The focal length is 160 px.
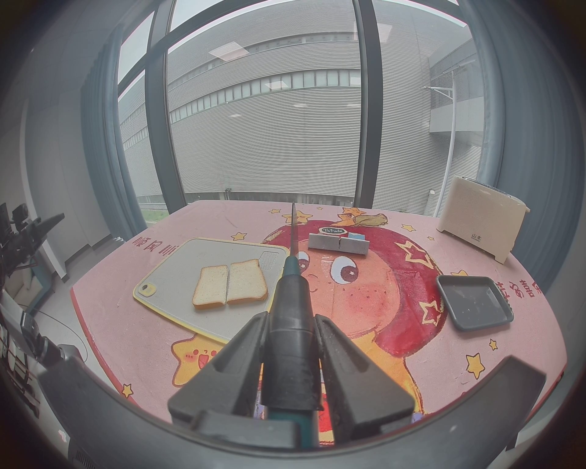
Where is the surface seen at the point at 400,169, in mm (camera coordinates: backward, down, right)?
(-709, -350, 576)

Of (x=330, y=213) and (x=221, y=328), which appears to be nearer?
(x=221, y=328)

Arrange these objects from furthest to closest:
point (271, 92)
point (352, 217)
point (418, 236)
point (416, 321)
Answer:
point (271, 92)
point (352, 217)
point (418, 236)
point (416, 321)

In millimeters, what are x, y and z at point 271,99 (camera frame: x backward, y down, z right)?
(-717, -763, -120)

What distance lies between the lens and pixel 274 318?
7.3cm

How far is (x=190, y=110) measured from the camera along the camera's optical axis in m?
0.84

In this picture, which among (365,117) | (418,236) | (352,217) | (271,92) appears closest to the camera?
(418,236)

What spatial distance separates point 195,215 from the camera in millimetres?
494

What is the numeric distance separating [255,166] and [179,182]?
787mm

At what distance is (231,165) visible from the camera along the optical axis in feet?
3.29

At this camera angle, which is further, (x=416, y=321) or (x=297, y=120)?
(x=297, y=120)

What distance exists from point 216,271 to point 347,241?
0.24 meters

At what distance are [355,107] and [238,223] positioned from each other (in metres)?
0.81

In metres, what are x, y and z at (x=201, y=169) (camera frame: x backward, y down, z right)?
(-1.079, -0.514, -0.711)

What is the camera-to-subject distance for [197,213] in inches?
20.20

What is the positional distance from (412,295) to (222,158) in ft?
3.98

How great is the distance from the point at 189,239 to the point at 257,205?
9.86 inches

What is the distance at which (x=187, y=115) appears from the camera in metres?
0.87

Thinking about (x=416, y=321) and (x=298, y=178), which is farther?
(x=298, y=178)

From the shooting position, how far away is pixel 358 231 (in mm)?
364

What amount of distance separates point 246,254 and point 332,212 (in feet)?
0.94

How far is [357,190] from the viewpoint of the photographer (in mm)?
816

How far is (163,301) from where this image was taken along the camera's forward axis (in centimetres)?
19.5
